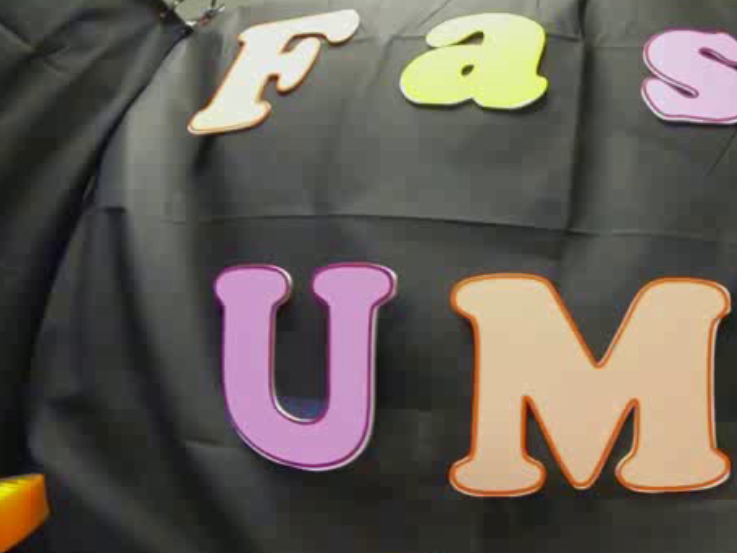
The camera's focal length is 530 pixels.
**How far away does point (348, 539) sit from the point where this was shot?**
653 millimetres

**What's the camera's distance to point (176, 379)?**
761 millimetres

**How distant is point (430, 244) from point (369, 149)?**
218 millimetres

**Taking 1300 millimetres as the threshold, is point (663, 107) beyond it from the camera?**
no

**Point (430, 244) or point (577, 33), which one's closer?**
point (430, 244)

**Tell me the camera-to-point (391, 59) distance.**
871 millimetres

